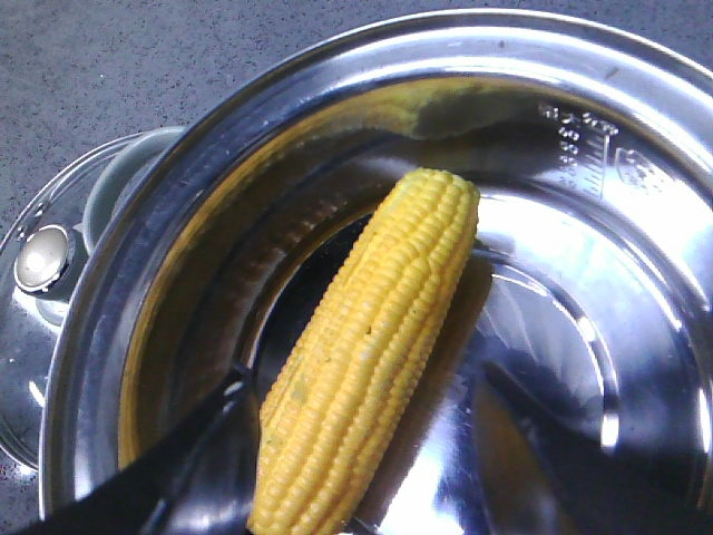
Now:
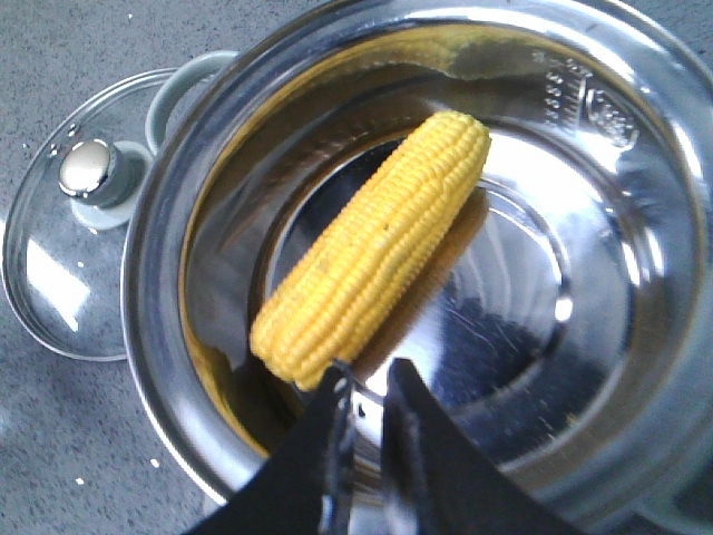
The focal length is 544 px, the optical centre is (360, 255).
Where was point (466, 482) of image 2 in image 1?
on the gripper
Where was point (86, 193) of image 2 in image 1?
[45, 287]
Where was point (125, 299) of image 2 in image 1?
[46, 460]
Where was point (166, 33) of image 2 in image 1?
[139, 93]
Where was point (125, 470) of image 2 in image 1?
out of view
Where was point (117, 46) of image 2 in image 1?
[90, 110]
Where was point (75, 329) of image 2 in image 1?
hidden
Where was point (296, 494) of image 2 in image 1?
on the gripper
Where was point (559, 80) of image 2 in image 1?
[575, 137]
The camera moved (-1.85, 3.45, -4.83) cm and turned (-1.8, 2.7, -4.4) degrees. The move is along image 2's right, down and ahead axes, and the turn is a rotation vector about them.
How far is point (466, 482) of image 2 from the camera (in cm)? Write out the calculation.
Same point in image 1: it moves with the camera, so can't triangulate
Depth: about 7.1 cm
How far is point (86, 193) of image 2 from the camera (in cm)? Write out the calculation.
Same point in image 1: (45, 287)
Lens distortion: small
With the camera's turn undone = (45, 287) rotated by (1.8, -2.7, 4.4) degrees = (9, 245)
Disparity in x = 9 - 86 = -77 px
Pixels from centre = 9 - 360 = -351 px
Depth = (focal length * move right - pixels from centre * move ahead) / disparity = (544 * (-1.85) - (-351) * (-4.83)) / (-77) = (-1006.4 - 1695.33) / (-77) = -2701.73 / (-77) = 35.1 cm
